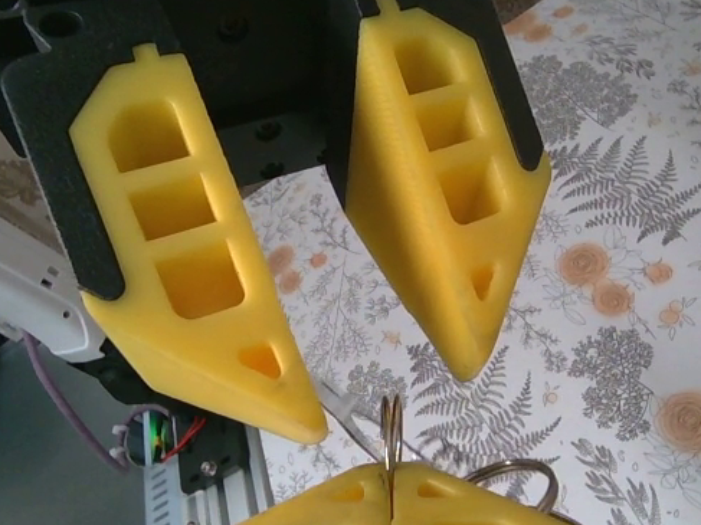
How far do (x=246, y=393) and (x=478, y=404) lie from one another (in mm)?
373

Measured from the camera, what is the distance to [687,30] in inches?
21.04

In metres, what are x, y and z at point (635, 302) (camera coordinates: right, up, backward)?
(0.215, -0.030, -0.409)

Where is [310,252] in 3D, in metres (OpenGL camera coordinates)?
(-0.044, 0.011, -0.623)

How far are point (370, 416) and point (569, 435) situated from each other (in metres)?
0.162

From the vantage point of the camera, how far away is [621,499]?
1.125 ft

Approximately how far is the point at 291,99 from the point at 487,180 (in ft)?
0.191

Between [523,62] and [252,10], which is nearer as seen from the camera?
[252,10]

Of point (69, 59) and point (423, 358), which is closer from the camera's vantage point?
point (69, 59)

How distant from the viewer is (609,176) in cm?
48.5

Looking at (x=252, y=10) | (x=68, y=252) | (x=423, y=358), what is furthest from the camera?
(x=423, y=358)

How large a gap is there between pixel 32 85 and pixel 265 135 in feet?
0.200

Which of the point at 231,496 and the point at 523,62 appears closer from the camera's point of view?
the point at 231,496

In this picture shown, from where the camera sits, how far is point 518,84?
0.103 m

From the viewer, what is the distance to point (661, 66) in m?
0.525

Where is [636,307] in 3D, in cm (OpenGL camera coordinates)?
(21.5, -3.3, -40.7)

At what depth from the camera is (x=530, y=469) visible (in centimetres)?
37.4

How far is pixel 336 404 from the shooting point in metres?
0.491

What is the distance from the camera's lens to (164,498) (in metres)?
0.530

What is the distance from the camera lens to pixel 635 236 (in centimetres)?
44.0

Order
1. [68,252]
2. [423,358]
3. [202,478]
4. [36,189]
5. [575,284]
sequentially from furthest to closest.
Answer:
[36,189]
[202,478]
[423,358]
[575,284]
[68,252]

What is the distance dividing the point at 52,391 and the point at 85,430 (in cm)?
8.1
